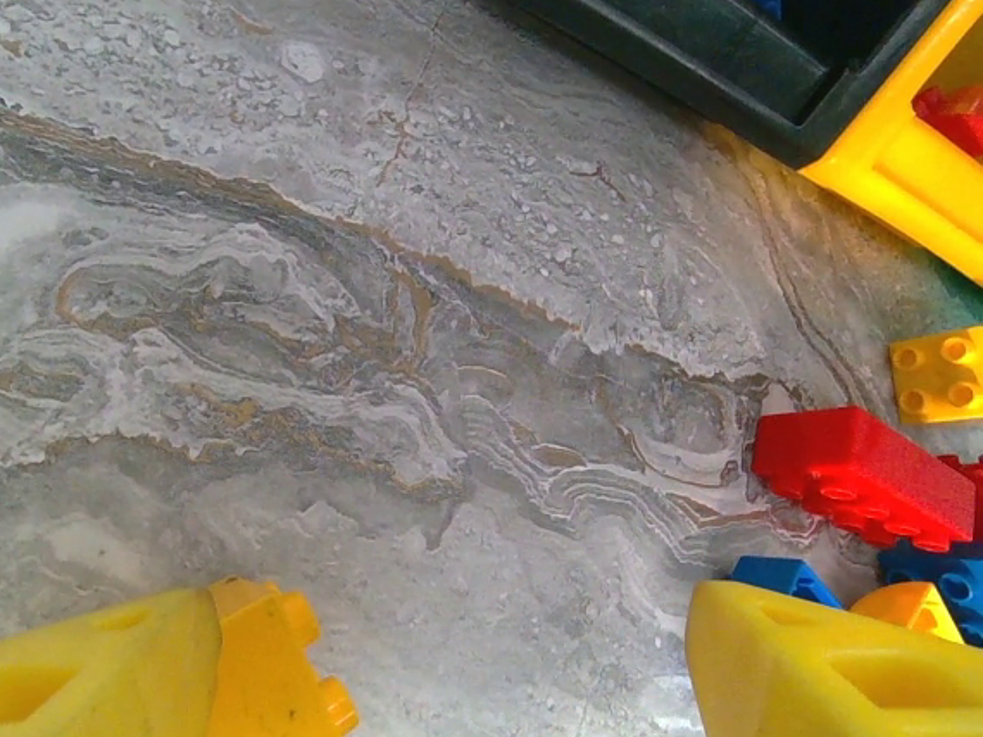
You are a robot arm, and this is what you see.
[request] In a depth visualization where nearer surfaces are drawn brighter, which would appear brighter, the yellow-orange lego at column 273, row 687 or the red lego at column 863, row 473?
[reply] the yellow-orange lego
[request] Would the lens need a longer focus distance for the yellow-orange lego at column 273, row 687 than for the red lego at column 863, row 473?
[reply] no
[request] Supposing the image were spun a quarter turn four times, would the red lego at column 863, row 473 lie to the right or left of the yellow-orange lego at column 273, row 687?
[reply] right
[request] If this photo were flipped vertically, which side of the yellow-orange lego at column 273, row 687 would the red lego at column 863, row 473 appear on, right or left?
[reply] right
